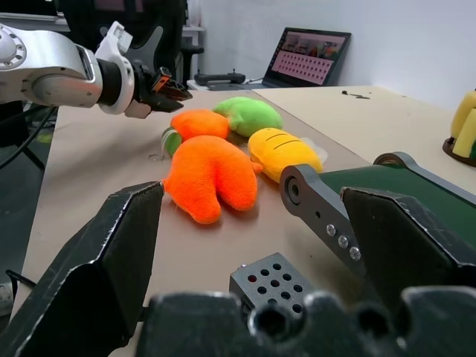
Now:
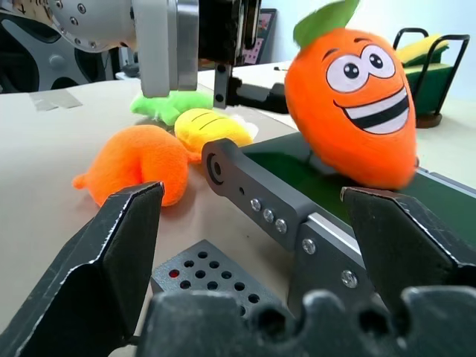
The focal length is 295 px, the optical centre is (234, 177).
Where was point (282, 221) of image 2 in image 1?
[357, 249]
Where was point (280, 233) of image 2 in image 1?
[353, 260]
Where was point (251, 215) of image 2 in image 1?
[323, 238]
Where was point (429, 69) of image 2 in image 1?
out of view
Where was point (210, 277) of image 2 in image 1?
[283, 288]
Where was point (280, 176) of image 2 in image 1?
hidden
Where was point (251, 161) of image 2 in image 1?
[329, 188]
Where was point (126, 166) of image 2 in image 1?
[209, 175]
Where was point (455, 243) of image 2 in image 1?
on the gripper
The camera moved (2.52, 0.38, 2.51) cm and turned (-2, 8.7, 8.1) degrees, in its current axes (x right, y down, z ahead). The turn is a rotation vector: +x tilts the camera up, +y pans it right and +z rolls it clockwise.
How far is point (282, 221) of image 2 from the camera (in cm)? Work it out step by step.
In image 1: (357, 249)
Lens distortion: small
With the camera's turn undone = (357, 249) rotated by (2, -8.7, -8.1) degrees = (314, 221)
Disparity in x = 314 - 282 = 32 px
Pixels from centre = 314 - 234 = 80 px
Depth = (focal length * move right - pixels from centre * move ahead) / disparity = (295 * 2.52 - 80 * 2.51) / 32 = (743.4 - 200.8) / 32 = 542.6 / 32 = 17.0 cm
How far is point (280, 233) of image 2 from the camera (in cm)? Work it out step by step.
In image 1: (353, 260)
Lens distortion: small
With the camera's turn undone = (353, 260) rotated by (2, -8.7, -8.1) degrees = (312, 232)
Disparity in x = 312 - 280 = 32 px
Pixels from centre = 312 - 234 = 78 px
Depth = (focal length * move right - pixels from centre * move ahead) / disparity = (295 * 2.52 - 78 * 2.51) / 32 = (743.4 - 195.78) / 32 = 547.62 / 32 = 17.1 cm
